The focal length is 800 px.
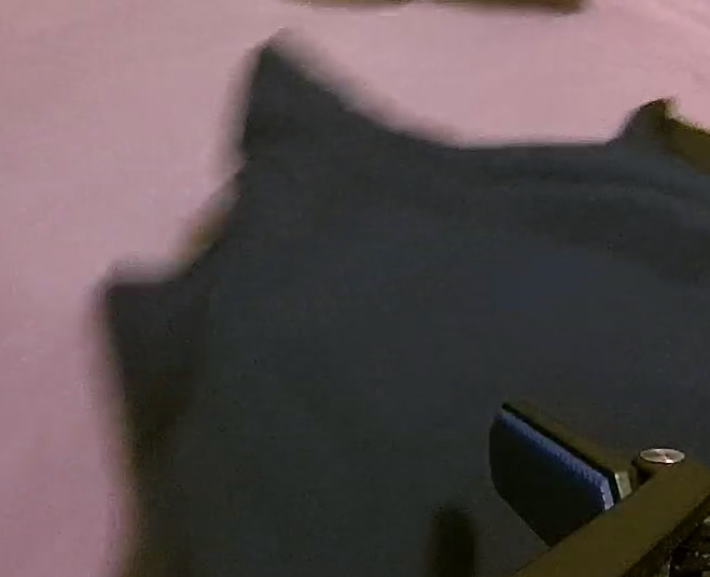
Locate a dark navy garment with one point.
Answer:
[550, 319]

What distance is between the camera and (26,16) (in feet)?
1.286

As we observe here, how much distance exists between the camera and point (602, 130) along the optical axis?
1.523 ft

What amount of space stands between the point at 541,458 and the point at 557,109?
378 millimetres

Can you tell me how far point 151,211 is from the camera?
0.306 metres

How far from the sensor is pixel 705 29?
678 millimetres

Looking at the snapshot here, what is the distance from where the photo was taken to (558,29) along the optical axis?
0.564 metres

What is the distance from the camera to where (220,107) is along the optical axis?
373 millimetres

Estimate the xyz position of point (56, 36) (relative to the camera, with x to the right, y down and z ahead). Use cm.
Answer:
(-15.4, -13.1, 38.4)

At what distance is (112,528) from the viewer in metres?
0.207

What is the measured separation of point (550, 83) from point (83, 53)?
28.8 centimetres

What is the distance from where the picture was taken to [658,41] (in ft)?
2.012

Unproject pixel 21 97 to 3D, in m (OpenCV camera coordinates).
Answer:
(-0.152, -0.087, 0.339)

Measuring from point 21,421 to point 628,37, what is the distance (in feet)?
1.792
